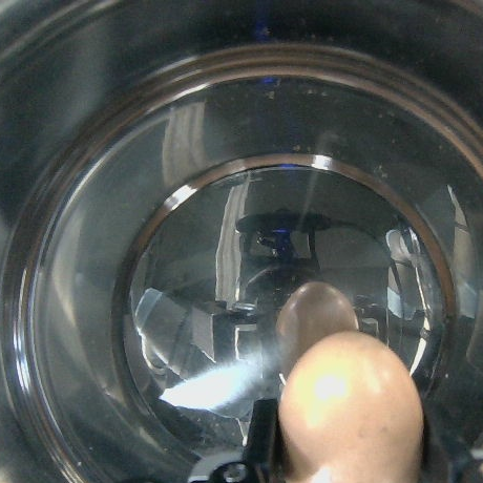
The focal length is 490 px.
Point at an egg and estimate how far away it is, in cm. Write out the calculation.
Pixel: (350, 406)
Edge pixels: (279, 417), (422, 417)
Apparent span = 422 − 279 = 143 px
Actual span ≈ 4.1 cm
Distance = focal length × actual span ÷ apparent span = 490 × 4.1 ÷ 143 = 14.0 cm
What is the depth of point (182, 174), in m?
0.190
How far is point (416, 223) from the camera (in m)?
0.202
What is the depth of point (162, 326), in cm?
20.2
